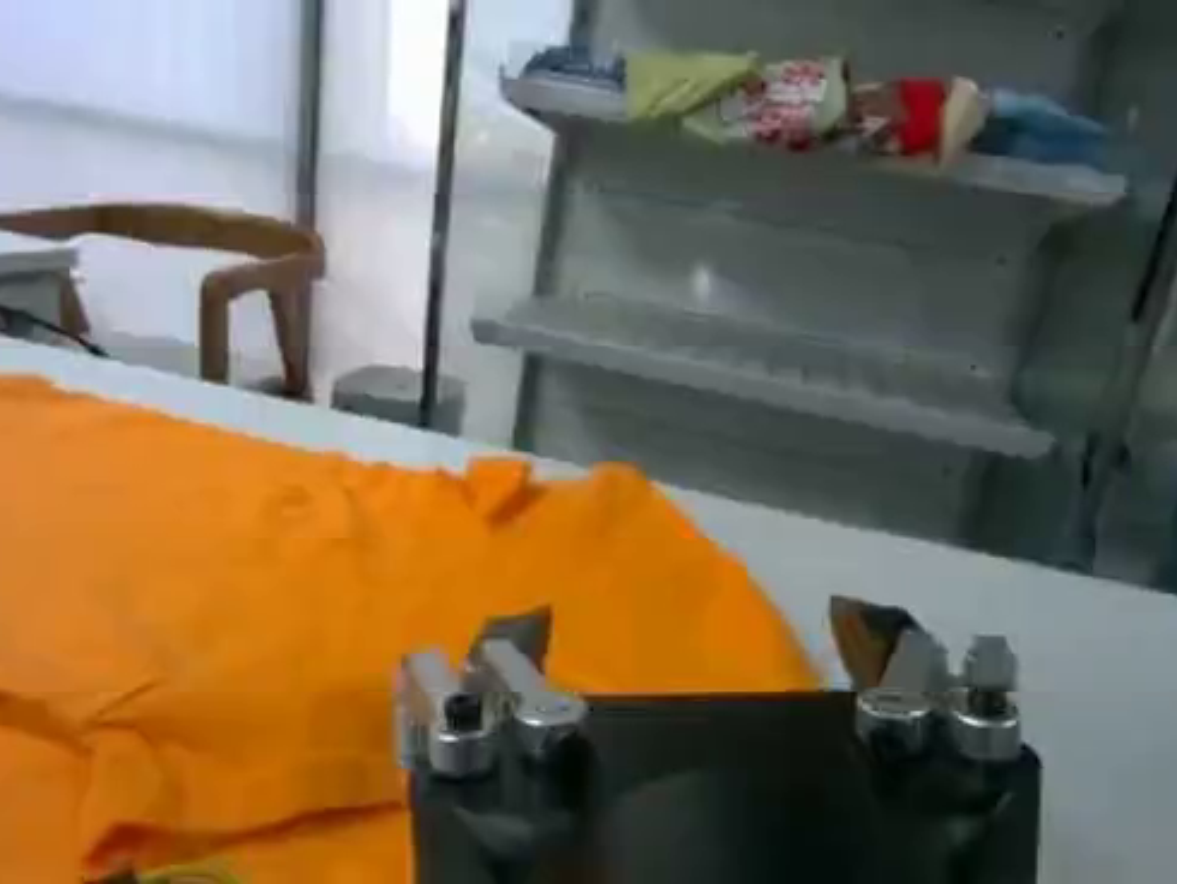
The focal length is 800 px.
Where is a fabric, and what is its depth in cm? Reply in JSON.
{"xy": [678, 80], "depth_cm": 110.3}
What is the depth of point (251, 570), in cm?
35.3
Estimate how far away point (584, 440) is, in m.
1.662
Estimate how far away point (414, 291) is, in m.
1.910
